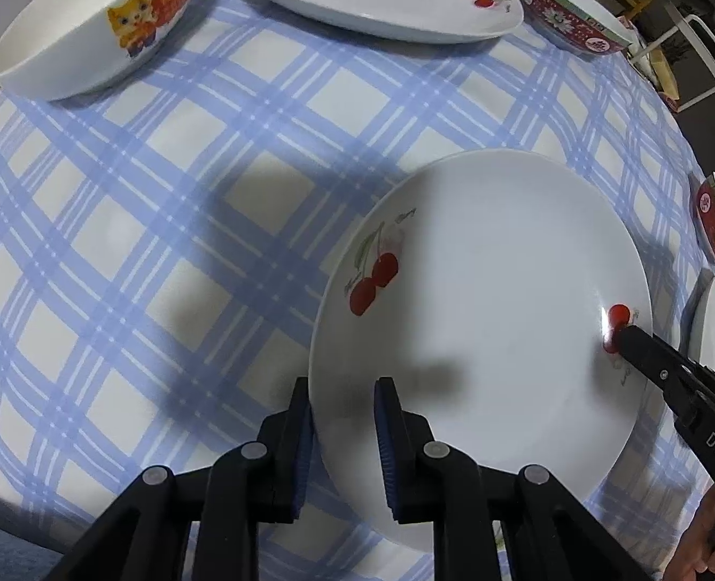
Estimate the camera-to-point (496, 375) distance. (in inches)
5.5
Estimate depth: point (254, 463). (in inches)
2.7
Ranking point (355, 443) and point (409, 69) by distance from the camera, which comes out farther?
point (409, 69)
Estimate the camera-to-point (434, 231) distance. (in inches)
5.1
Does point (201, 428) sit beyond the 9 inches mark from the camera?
No
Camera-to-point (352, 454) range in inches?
4.5
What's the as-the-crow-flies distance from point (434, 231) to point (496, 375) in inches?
2.8
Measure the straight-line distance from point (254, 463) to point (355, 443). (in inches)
2.2
